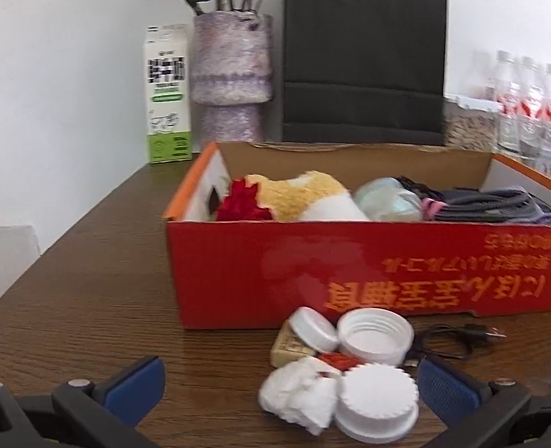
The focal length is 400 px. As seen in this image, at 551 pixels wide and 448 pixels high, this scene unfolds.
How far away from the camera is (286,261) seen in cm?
21.1

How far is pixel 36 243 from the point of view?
819mm

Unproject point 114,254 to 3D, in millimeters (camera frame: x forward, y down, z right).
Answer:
(332, 25, -143)

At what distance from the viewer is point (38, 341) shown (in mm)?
218

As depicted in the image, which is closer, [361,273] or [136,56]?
[361,273]

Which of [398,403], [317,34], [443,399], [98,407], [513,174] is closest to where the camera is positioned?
[98,407]

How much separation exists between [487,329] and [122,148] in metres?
0.709

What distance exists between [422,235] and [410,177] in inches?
9.54

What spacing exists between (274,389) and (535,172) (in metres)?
0.343

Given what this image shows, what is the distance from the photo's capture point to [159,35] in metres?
0.581

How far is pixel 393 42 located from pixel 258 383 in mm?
542

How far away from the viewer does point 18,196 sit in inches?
30.59

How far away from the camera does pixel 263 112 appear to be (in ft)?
2.139

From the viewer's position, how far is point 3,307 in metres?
0.251

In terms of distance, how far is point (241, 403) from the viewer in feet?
0.591

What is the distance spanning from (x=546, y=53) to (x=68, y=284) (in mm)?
884

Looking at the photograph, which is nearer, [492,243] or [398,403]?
[398,403]

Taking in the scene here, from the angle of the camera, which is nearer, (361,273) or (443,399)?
(443,399)

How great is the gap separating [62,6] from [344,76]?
57.1cm

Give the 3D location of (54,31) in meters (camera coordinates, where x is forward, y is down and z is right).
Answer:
(0.644, -0.395, -0.443)

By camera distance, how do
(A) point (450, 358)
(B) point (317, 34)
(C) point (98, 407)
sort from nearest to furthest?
(C) point (98, 407) < (A) point (450, 358) < (B) point (317, 34)

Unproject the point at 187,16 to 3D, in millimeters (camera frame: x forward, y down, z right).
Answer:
(641, -378, -160)

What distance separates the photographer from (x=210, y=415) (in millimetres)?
172
